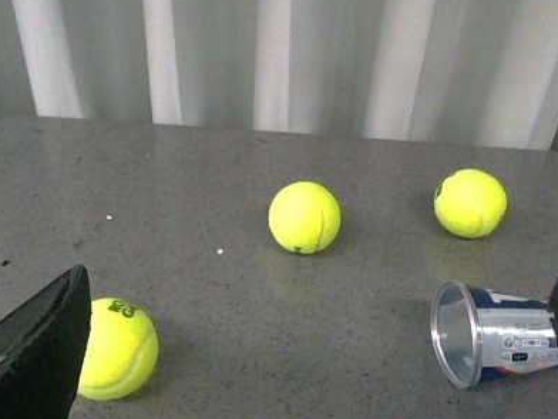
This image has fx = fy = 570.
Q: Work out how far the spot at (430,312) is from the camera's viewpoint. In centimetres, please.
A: The spot at (430,312) appears at a camera distance of 49.1cm.
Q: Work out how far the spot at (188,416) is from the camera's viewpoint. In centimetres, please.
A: The spot at (188,416) appears at a camera distance of 39.2cm.
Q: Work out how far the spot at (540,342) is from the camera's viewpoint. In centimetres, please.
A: The spot at (540,342) appears at a camera distance of 39.3cm.
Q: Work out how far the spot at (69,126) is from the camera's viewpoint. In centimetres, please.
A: The spot at (69,126) appears at a camera distance of 72.2cm.
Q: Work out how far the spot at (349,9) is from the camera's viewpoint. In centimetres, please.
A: The spot at (349,9) appears at a camera distance of 66.2cm.
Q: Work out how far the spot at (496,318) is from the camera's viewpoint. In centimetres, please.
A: The spot at (496,318) appears at a camera distance of 39.6cm.
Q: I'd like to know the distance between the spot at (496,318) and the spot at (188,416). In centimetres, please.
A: From the spot at (496,318) to the spot at (188,416) it is 22.0cm.
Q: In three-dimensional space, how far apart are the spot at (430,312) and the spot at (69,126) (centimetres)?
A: The 3D distance between the spot at (430,312) and the spot at (69,126) comes to 50.1cm.
